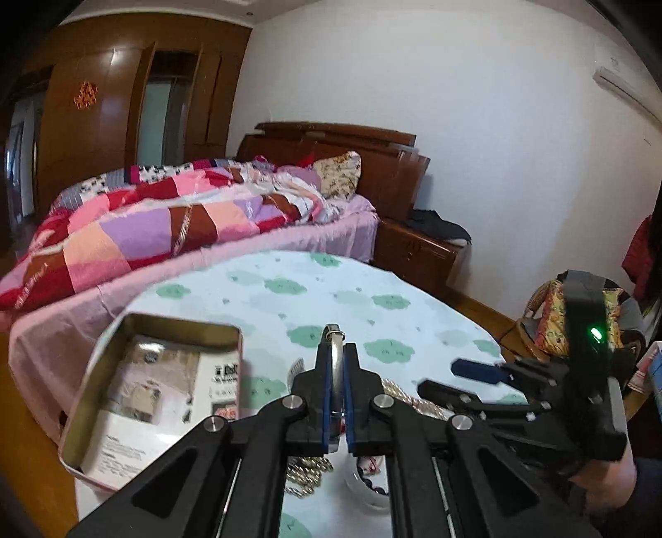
**closer one? the spot at pixel (497, 207) / the spot at pixel (425, 210)**
spot at pixel (497, 207)

**How far into the scene is the spot at pixel (509, 134), counting from the camera (centimeters)?**
115

**Checking: how far is the spot at pixel (377, 193) from my camera right now (centimeters)?**
161

**What's the camera's distance to the spot at pixel (318, 236) (centimeters)?**
118

**Is the distance from the camera to the spot at pixel (432, 201) greater than the distance to the spot at pixel (178, 142)? Reply YES or NO.**
NO

